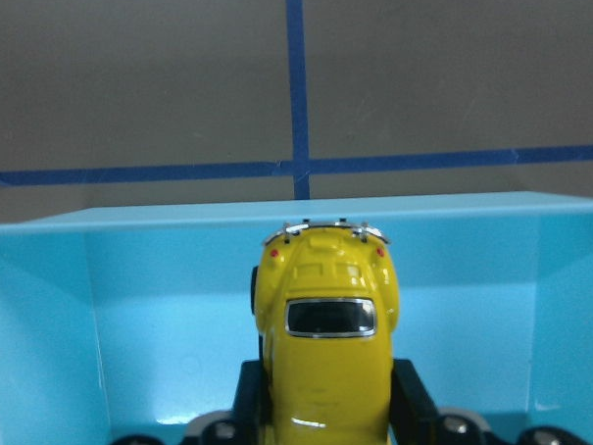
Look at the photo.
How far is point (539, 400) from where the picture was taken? 31.0 centimeters.
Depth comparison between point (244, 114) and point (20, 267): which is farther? Point (244, 114).
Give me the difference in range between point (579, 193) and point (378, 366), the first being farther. 16.0 centimeters.
